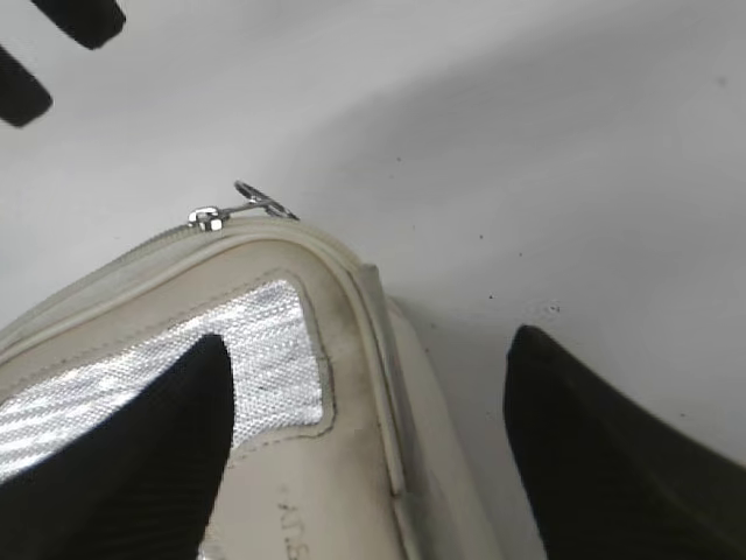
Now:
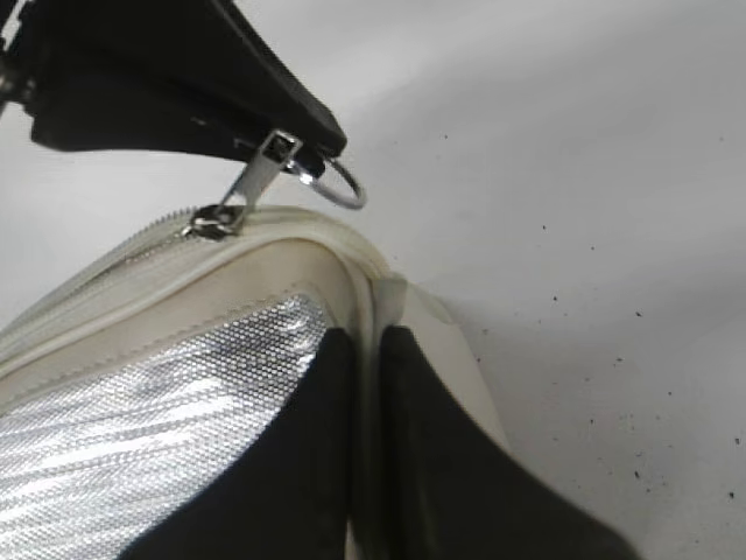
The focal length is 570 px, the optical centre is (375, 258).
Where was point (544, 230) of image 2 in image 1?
[480, 240]
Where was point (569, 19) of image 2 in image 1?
[498, 65]
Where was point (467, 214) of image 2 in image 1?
[416, 226]
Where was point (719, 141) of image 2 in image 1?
[617, 168]
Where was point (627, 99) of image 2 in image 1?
[545, 133]
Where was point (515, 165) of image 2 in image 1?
[456, 185]
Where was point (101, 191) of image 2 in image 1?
[83, 205]
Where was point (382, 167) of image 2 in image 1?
[343, 185]
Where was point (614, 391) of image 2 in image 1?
hidden
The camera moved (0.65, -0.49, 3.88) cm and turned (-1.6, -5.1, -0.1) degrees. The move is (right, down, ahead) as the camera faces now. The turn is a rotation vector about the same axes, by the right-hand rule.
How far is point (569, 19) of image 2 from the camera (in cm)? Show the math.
In image 1: (498, 65)
Lens distortion: small
With the camera's turn undone = (498, 65) rotated by (1.6, 5.1, 0.1) degrees = (554, 42)
Parallax in y = 42 - 19 = 23 px
Pixels from centre = 42 - 258 = -216 px
Depth = (focal length × move down - pixels from centre × move ahead) / parallax = (570 × (-0.49) - (-216) × 3.88) / 23 = (-279.3 - (-838.08)) / 23 = 558.78 / 23 = 24.3 cm
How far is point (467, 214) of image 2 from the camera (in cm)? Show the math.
In image 1: (416, 226)
Lens distortion: small
With the camera's turn undone = (416, 226) rotated by (1.6, 5.1, 0.1) degrees = (468, 210)
Parallax in y = 210 - 214 = -4 px, too small to triangulate
Depth by eye ≈ 24.2 cm
